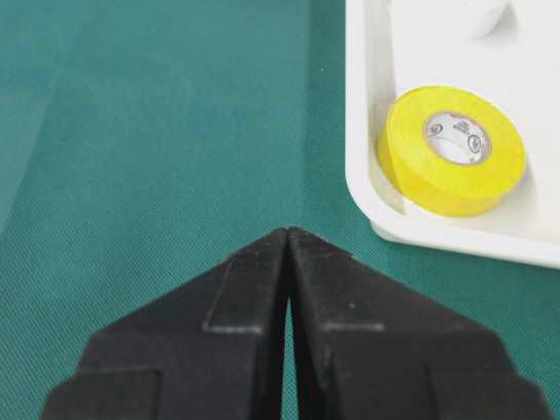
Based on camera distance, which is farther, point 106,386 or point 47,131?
point 47,131

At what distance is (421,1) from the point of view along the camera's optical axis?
44.3 centimetres

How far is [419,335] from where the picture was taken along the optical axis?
0.09m

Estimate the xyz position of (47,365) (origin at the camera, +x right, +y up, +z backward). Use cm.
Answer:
(-9.0, -6.1, -25.8)

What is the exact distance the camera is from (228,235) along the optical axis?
12.21 inches

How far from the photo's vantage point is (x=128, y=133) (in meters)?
0.33

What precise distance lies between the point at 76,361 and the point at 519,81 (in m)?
0.31

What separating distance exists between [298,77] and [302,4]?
6.4 centimetres

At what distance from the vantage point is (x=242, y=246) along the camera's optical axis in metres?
0.31

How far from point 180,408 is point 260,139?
27.6cm

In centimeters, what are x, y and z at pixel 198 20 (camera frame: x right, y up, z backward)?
(-4.7, 10.9, -38.7)

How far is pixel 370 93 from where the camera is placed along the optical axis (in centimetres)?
35.0

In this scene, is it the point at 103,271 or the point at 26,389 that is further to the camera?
the point at 103,271

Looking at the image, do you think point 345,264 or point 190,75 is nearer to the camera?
point 345,264

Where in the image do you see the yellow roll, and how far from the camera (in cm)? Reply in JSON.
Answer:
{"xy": [451, 150], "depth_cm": 34.0}

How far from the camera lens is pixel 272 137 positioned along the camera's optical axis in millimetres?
350

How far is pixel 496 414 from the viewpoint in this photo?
0.08 metres

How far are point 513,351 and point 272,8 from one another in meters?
0.24
